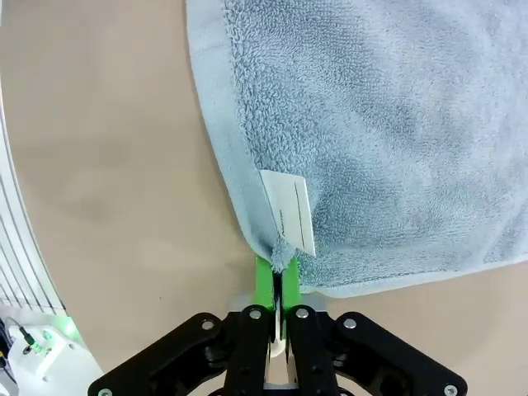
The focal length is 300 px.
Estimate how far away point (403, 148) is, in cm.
13.0
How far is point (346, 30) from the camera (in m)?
0.110
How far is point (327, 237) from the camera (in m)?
0.148
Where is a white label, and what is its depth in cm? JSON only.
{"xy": [289, 213], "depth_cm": 13.4}
